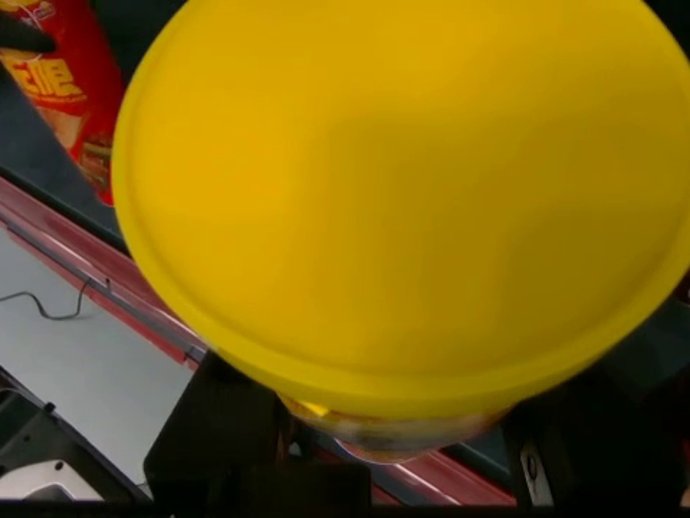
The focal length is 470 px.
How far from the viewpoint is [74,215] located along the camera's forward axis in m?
0.437

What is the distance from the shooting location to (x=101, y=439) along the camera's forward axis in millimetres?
1239

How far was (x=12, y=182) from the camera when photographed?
0.474 metres

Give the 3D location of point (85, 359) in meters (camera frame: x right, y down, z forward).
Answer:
(-0.734, 0.283, 1.347)

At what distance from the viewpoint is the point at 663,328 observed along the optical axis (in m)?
0.305

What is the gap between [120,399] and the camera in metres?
1.280

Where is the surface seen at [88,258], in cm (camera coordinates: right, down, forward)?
(-23.6, -0.1, 43.9)

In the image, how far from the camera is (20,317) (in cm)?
143.4

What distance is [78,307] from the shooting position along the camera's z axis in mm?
1419

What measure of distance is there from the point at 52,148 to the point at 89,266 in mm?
142

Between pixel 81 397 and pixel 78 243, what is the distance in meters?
1.056

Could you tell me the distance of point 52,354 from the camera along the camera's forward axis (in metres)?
1.366

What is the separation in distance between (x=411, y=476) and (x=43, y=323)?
4.765 ft

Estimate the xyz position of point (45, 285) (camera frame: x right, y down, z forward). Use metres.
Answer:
(-0.924, 0.082, 1.469)

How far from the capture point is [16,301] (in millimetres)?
1459

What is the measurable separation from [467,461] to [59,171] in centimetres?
44.9

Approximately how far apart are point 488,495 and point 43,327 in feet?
4.902
